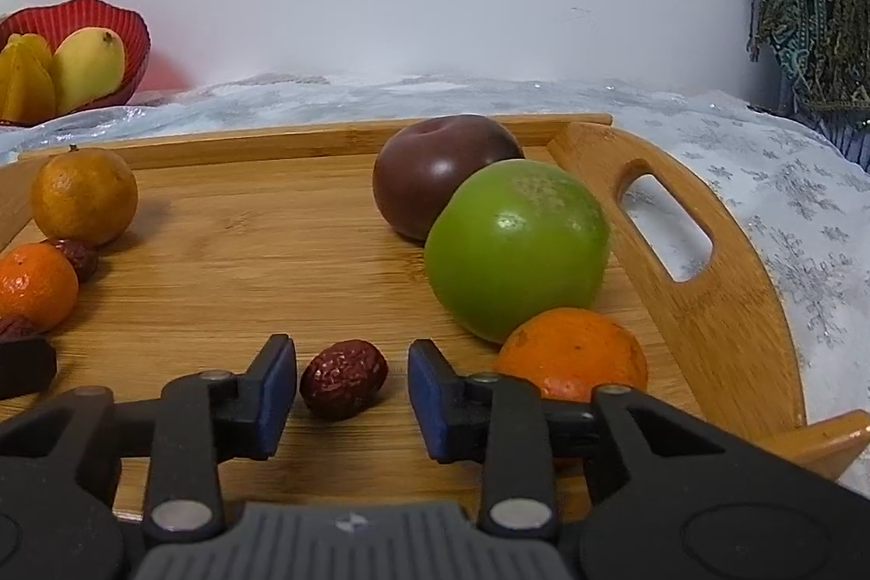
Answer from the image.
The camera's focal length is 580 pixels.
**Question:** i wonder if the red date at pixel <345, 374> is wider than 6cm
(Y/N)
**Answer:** N

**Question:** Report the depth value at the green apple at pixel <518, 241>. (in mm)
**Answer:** 158mm

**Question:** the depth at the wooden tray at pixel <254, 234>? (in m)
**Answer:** 0.264m

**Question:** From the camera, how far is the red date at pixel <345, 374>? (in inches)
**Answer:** 6.3in

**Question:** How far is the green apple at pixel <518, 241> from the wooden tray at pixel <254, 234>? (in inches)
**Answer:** 5.5in

